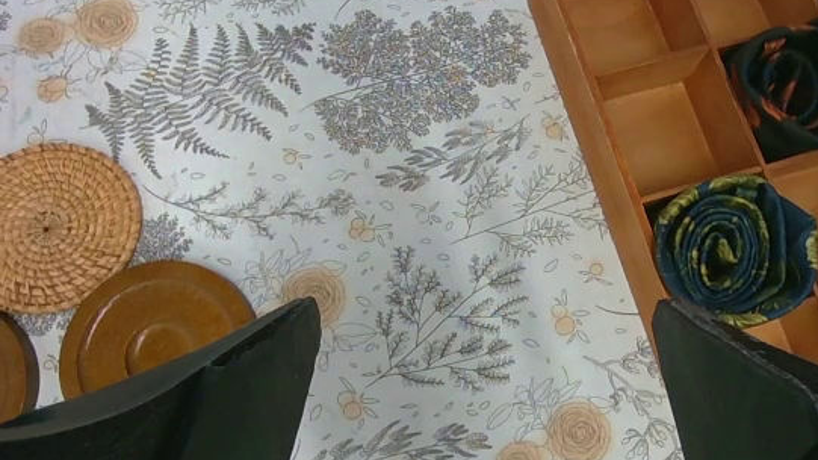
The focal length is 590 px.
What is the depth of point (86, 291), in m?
0.347
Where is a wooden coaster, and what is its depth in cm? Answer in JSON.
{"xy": [18, 362], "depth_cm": 33.1}
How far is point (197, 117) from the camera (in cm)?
38.4
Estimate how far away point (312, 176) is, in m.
0.381
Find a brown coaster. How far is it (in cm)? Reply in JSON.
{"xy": [156, 312], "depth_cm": 34.5}
